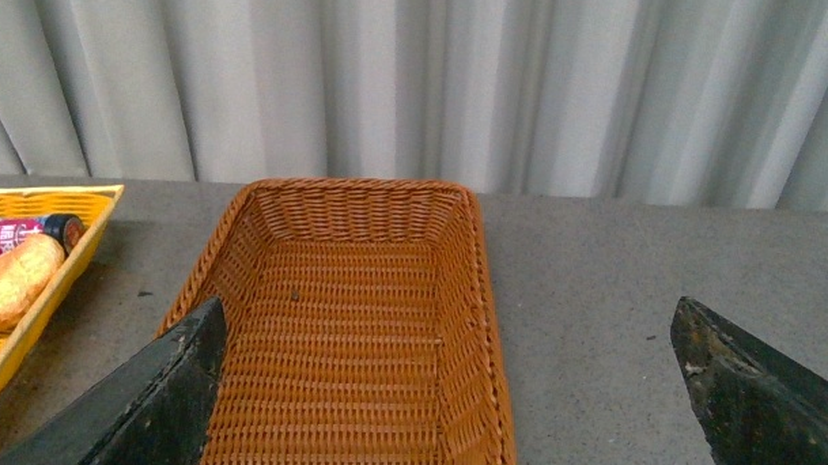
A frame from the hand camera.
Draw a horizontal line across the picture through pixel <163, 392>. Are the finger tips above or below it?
above
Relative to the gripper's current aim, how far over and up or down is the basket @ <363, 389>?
left 3 centimetres, down 27 centimetres
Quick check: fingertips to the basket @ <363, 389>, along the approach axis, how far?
20 centimetres
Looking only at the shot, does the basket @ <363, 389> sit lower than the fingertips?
yes
